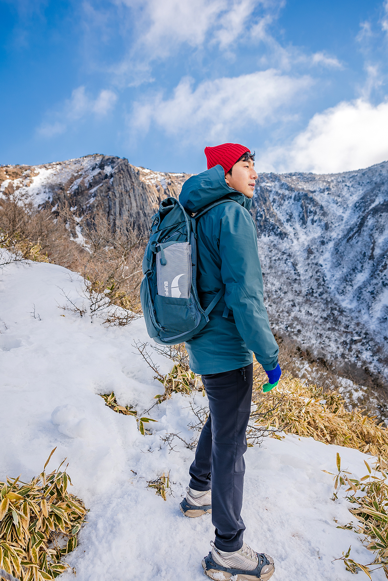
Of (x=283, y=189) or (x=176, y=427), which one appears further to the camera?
(x=283, y=189)

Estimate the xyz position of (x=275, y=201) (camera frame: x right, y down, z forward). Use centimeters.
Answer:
(2175, -2396, 7025)

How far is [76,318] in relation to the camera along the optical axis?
3834mm

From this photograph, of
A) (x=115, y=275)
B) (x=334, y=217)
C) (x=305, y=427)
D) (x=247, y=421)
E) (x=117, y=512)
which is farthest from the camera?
(x=334, y=217)

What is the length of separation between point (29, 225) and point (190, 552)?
31.6 ft

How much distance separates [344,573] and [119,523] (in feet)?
4.16

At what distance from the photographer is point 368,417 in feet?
15.8

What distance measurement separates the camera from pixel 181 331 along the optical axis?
49.3 inches

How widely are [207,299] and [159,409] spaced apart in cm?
187

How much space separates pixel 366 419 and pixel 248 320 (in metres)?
4.94

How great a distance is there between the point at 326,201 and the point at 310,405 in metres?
73.3

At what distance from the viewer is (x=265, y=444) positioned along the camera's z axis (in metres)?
2.48

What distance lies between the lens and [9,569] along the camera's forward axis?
1223 millimetres

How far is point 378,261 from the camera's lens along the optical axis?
41000 mm

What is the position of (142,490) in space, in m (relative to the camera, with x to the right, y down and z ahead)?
(-0.35, 1.37, 1.80)

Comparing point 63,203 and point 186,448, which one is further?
point 63,203

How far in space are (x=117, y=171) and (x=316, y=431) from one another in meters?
36.1

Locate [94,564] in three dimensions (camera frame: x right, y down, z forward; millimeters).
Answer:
(-520, 1432, 1369)

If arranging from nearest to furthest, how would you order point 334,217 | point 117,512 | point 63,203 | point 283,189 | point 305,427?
point 117,512
point 305,427
point 63,203
point 334,217
point 283,189

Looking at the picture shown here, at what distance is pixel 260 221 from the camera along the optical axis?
208 ft

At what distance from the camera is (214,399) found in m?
1.32

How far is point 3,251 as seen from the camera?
556 cm

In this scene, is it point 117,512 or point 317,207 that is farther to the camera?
point 317,207
